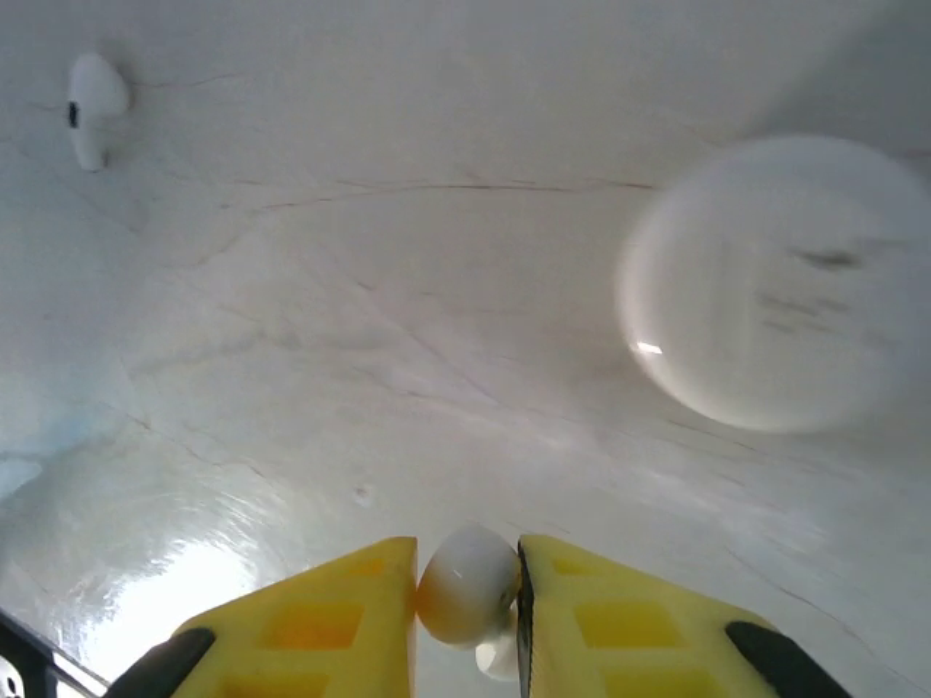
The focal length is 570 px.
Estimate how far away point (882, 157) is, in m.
0.09
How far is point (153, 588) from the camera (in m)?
0.22
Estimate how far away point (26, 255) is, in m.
0.20
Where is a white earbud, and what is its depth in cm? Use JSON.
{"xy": [98, 93], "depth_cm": 15.1}
